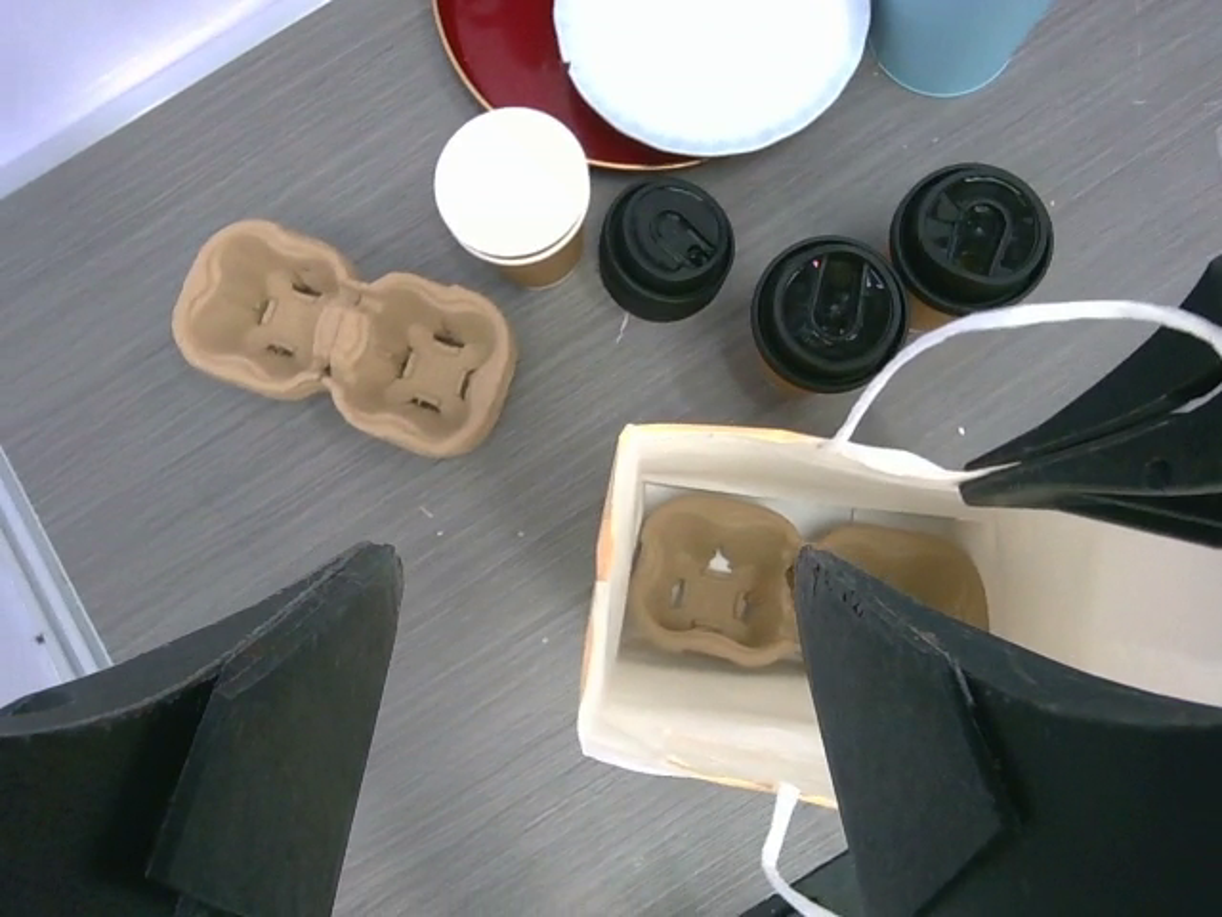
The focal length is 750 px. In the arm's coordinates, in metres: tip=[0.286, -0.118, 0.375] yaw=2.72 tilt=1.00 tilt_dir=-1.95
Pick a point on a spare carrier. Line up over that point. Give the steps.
Spare carrier: pixel (344, 341)
Spot straight below the gripper: (634, 556)
Offset right in the picture ≈ -0.177 m
Offset up in the picture ≈ 0.132 m
Picture right, in the arm's axes = (cos(yaw), sin(yaw)) = (cos(2.72), sin(2.72)) = (-0.912, 0.409)
Picture up, in the arm's axes = (-sin(yaw), cos(yaw)) = (-0.409, -0.912)
Move = offset right · picture right + offset up · picture up = -0.177 · (-0.912, 0.409) + 0.132 · (-0.409, -0.912) = (0.107, -0.193) m
Goal = tip + move = (0.286, -0.118) + (0.107, -0.193) = (0.393, -0.311) m
Length of the move = √(0.107² + (-0.193)²) = 0.221 m
Lined up before moving (within 0.02 m)? 0.221 ≥ 0.02, so no
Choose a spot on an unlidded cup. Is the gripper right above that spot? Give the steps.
Unlidded cup: pixel (512, 188)
Spot straight below the gripper: (634, 556)
Offset right in the picture ≈ -0.066 m
Offset up in the picture ≈ 0.207 m
Picture right, in the arm's axes = (cos(yaw), sin(yaw)) = (cos(2.72), sin(2.72)) = (-0.912, 0.409)
Picture up, in the arm's axes = (-sin(yaw), cos(yaw)) = (-0.409, -0.912)
Move = offset right · picture right + offset up · picture up = -0.066 · (-0.912, 0.409) + 0.207 · (-0.409, -0.912) = (-0.024, -0.216) m
Goal = tip + move = (0.286, -0.118) + (-0.024, -0.216) = (0.262, -0.334) m
Length of the move = √((-0.024)² + (-0.216)²) = 0.217 m
Lined up (within 0.02 m)? 0.217 ≥ 0.02, so no
